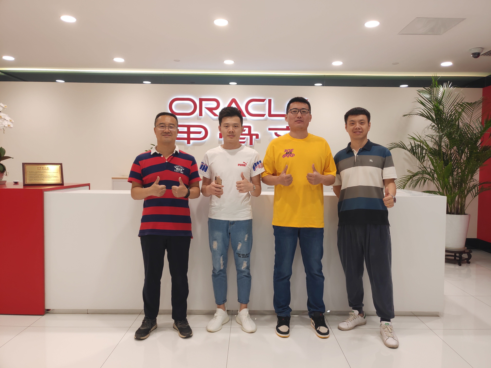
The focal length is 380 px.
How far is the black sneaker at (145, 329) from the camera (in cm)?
298.6
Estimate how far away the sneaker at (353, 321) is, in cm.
312.6
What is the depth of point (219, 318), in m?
3.04
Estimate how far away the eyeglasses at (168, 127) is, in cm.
288.2
